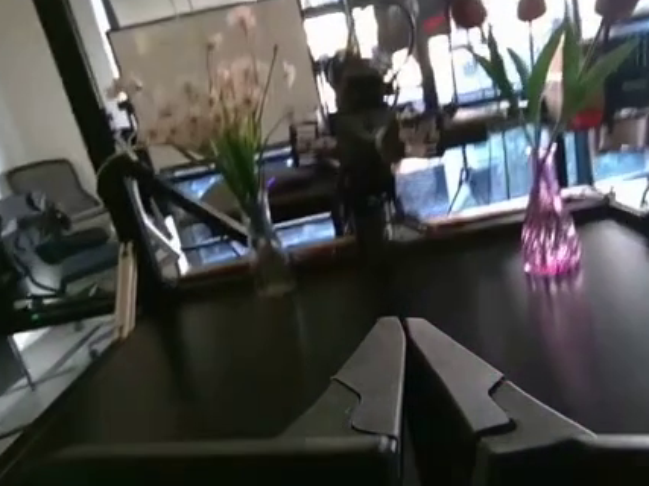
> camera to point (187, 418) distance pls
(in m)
0.45
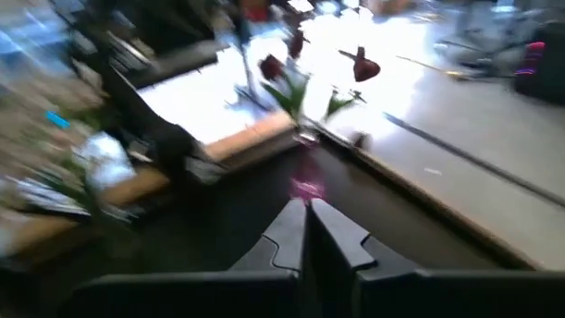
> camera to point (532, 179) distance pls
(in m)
1.77
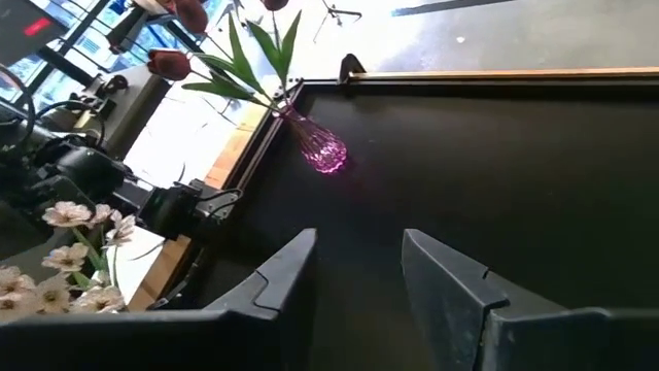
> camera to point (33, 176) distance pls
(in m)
0.38
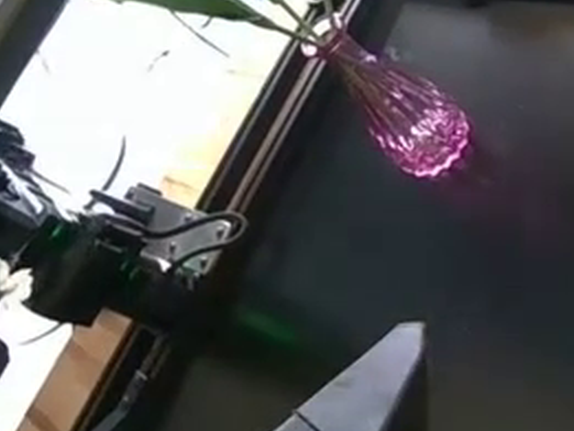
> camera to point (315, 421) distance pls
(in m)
0.07
